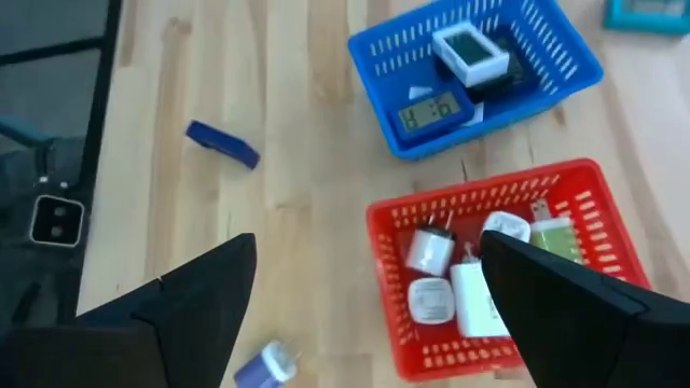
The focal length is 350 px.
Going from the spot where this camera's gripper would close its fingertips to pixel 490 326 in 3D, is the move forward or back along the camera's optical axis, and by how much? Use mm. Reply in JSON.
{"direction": "forward", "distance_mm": 99}

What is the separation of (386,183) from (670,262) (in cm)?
20.8

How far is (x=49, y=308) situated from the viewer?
333 mm

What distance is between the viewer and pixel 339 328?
0.279m

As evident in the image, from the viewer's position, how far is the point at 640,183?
25.8cm

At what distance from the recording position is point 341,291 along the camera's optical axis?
11.21 inches

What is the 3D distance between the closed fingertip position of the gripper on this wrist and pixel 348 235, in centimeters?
18.6

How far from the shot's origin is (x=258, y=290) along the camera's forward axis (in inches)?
11.77

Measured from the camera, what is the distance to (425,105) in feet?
0.902

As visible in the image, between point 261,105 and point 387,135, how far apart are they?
0.154m

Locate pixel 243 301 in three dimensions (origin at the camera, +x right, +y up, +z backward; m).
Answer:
(-0.027, -0.029, -0.094)

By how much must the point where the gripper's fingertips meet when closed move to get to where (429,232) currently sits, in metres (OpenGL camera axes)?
(0.050, -0.009, -0.139)

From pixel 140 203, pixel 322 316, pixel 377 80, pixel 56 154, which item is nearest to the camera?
pixel 322 316

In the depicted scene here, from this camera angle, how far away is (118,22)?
41.3cm

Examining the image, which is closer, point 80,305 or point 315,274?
point 315,274

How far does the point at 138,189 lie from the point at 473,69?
325 mm

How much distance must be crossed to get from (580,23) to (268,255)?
0.335 metres

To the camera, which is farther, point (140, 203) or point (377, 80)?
point (140, 203)

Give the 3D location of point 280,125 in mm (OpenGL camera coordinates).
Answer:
(-60, 65, -333)

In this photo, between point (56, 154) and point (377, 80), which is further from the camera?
point (56, 154)

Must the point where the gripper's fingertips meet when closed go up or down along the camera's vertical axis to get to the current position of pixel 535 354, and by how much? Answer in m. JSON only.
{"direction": "down", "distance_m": 0.020}

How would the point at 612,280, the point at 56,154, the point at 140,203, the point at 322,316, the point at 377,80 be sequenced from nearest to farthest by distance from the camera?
1. the point at 612,280
2. the point at 322,316
3. the point at 377,80
4. the point at 140,203
5. the point at 56,154

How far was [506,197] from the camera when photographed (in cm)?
24.7

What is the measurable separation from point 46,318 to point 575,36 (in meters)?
0.502

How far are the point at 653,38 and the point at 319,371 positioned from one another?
1.242 feet

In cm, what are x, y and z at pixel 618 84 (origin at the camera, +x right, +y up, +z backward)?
(22.0, 8.8, -27.9)

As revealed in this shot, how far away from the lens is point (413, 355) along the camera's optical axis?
0.220 metres
